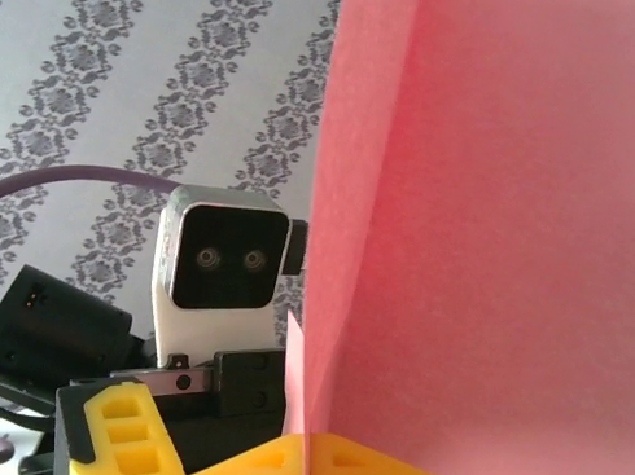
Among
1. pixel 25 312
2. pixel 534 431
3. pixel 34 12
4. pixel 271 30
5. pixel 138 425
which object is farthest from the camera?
pixel 271 30

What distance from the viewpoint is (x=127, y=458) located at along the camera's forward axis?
12.2 centimetres

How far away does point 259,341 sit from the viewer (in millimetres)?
194

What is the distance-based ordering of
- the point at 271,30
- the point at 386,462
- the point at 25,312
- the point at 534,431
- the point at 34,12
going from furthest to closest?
1. the point at 271,30
2. the point at 34,12
3. the point at 25,312
4. the point at 534,431
5. the point at 386,462

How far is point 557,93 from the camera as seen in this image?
163 mm

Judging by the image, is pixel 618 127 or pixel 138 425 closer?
pixel 138 425

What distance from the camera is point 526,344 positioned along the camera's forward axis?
0.157m

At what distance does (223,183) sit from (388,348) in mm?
567

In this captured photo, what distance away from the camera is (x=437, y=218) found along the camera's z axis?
16.1 centimetres

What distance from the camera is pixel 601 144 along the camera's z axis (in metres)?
0.161

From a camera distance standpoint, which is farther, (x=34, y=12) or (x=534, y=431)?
(x=34, y=12)

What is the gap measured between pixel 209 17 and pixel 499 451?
653mm

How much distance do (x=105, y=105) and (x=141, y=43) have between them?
0.298 ft

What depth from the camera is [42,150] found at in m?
0.614

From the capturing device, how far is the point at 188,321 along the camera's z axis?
0.180 m

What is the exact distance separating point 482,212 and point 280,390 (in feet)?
0.317

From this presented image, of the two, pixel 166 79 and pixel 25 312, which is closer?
pixel 25 312

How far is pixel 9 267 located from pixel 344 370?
2.018 ft

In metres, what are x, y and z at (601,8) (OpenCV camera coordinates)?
(0.089, -0.072, 0.164)

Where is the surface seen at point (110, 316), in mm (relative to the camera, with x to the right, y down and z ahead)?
(-98, 38, 238)

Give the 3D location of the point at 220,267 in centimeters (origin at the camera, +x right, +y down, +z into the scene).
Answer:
(-3.4, 1.0, 17.6)

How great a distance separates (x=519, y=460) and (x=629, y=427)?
0.116ft

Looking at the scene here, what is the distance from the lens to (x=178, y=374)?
17.7 cm
